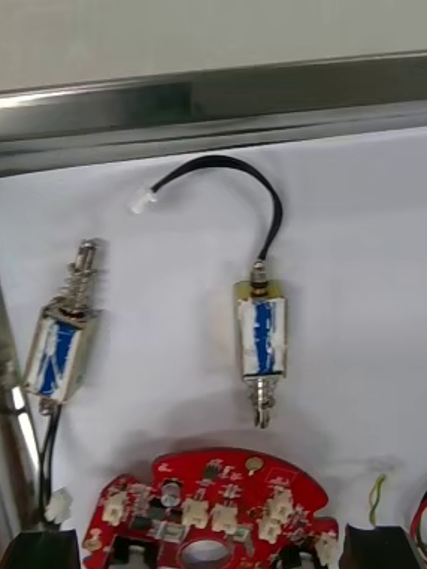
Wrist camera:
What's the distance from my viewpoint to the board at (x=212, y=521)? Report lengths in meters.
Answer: approximately 0.208 meters
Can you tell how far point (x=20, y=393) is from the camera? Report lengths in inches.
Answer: approximately 7.8 inches
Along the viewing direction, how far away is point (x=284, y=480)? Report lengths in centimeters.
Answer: approximately 20.6 centimeters
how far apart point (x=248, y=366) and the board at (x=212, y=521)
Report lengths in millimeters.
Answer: approximately 60 millimeters
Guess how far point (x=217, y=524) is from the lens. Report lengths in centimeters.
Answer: approximately 20.8 centimeters
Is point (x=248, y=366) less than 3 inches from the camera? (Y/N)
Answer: N
